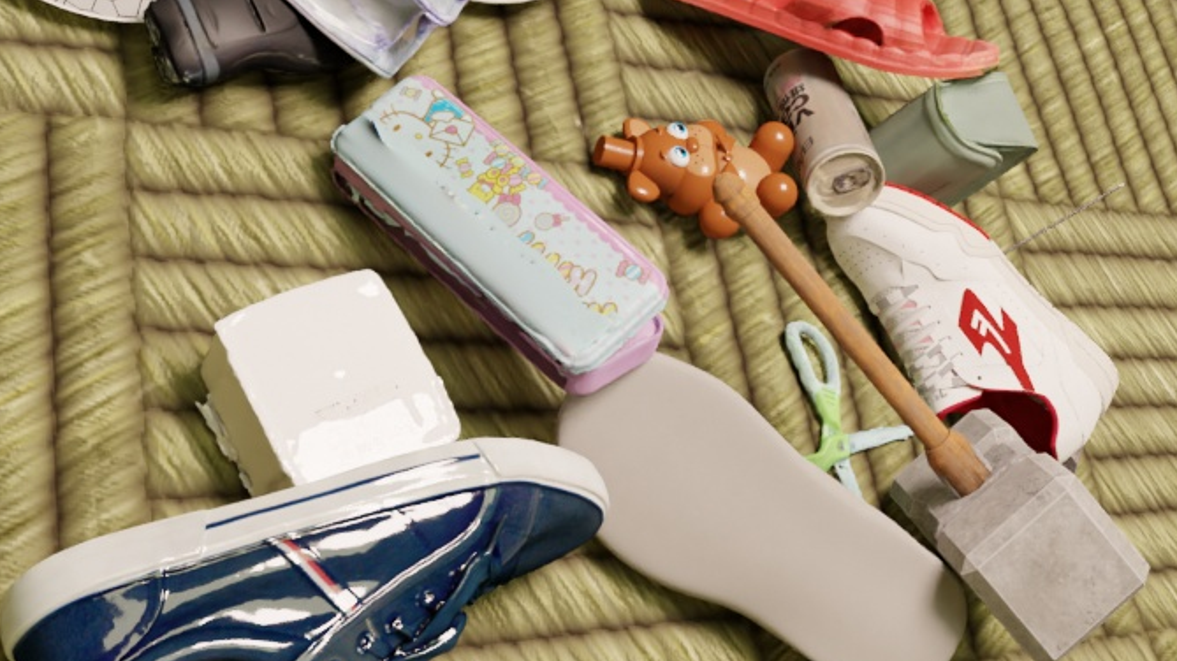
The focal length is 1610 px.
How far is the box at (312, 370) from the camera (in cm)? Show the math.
Edges: (199, 411), (422, 348)
True size parallel to the image plane: about 11.8 cm
Apparent size = sqrt((422 - 199)^2 + (411 - 348)^2) = 232 px
Depth = focal length * true size / apparent size = 1610 * 11.8 / 232 = 81.9 cm
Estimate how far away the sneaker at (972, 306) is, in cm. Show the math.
Edges: (837, 219), (1076, 457)
True size parallel to the image plane: about 22.6 cm
Apparent size = sqrt((1076 - 837)^2 + (457 - 219)^2) = 337 px
Depth = focal length * true size / apparent size = 1610 * 22.6 / 337 = 108.0 cm
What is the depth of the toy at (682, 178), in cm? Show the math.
Edges: (590, 155), (789, 160)
True size parallel to the image plane: about 12.8 cm
Apparent size = sqrt((789 - 590)^2 + (160 - 155)^2) = 199 px
Depth = focal length * true size / apparent size = 1610 * 12.8 / 199 = 103.6 cm
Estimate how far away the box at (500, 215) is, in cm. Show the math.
Edges: (364, 111), (648, 359)
True size parallel to the image plane: about 20.6 cm
Apparent size = sqrt((648 - 364)^2 + (359 - 111)^2) = 377 px
Depth = focal length * true size / apparent size = 1610 * 20.6 / 377 = 88.0 cm
